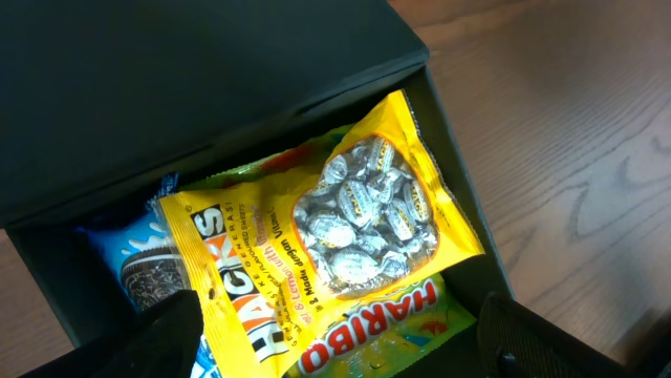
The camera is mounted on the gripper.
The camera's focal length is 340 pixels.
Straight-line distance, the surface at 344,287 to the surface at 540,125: 0.265m.
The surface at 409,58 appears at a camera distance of 0.174m.
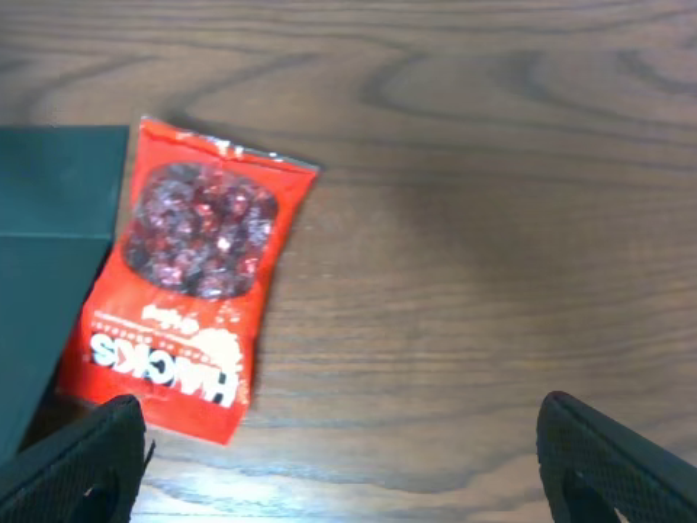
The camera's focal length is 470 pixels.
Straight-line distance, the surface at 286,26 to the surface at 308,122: 0.075m.
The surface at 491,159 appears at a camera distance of 0.300m.
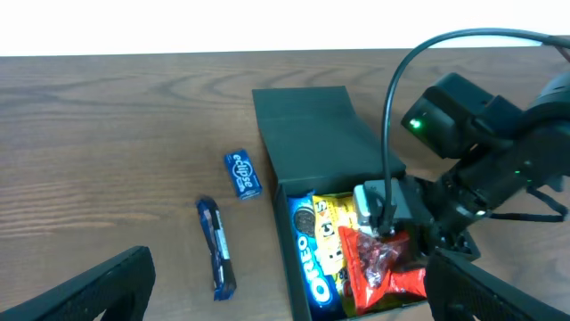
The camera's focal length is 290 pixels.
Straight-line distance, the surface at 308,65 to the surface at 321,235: 0.394m.
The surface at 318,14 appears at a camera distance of 0.610m.
